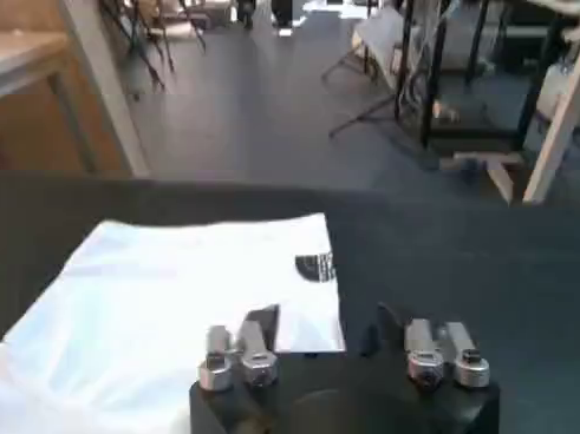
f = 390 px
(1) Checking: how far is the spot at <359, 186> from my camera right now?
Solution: 1.81 m.
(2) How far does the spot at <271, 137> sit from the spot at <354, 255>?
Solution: 2.11 m.
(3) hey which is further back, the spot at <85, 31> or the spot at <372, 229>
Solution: The spot at <85, 31>.
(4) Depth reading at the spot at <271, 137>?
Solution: 2.31 m.
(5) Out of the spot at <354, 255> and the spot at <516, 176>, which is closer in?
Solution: The spot at <354, 255>.
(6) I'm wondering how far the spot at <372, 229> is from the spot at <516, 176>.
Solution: 1.80 m.
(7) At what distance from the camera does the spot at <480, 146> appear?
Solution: 2.01 m.
